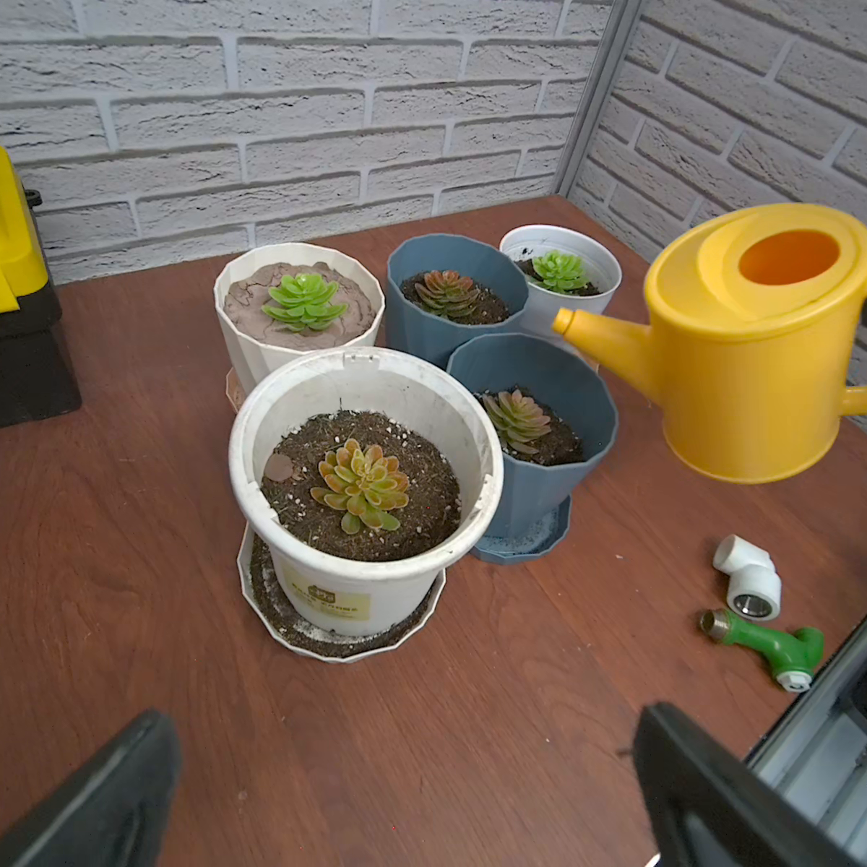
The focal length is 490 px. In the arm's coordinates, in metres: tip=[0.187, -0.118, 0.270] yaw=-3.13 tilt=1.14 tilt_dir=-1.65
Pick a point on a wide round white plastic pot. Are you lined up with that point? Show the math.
Wide round white plastic pot: pixel (346, 600)
Going straight down, the gripper lands at: (333, 813)
Error right in the image ≈ -0.005 m (measured parallel to the ground, though from here the point appears right of the landing spot)
Error up in the image ≈ 0.096 m
Image right, in the arm's axes = (cos(yaw), sin(yaw)) = (cos(-3.13), sin(-3.13)) = (-1.000, -0.012)
Image up, in the arm's axes = (-sin(yaw), cos(yaw)) = (0.012, -1.000)
Move = error right · image right + error up · image up = -0.005 · (-1.000, -0.012) + 0.096 · (0.012, -1.000) = (0.006, -0.096) m
Target = tip + move = (0.187, -0.118) + (0.006, -0.096) = (0.193, -0.214) m
Distance to move = √(0.006² + (-0.096)²) = 0.096 m
Lined up (within 0.02 m)? 0.096 ≥ 0.02, so no
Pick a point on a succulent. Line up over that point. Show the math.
Succulent: pixel (365, 480)
Going straight down, the gripper lands at: (333, 813)
Error right in the image ≈ 0.000 m
Error up in the image ≈ 0.158 m
Image right, in the arm's axes = (cos(yaw), sin(yaw)) = (cos(-3.13), sin(-3.13)) = (-1.000, -0.012)
Image up, in the arm's axes = (-sin(yaw), cos(yaw)) = (0.012, -1.000)
Move = error right · image right + error up · image up = 0.000 · (-1.000, -0.012) + 0.158 · (0.012, -1.000) = (0.002, -0.158) m
Target = tip + move = (0.187, -0.118) + (0.002, -0.158) = (0.189, -0.276) m
Distance to move = √(0.002² + (-0.158)²) = 0.158 m
Lined up already (within 0.02 m)? 0.158 ≥ 0.02, so no
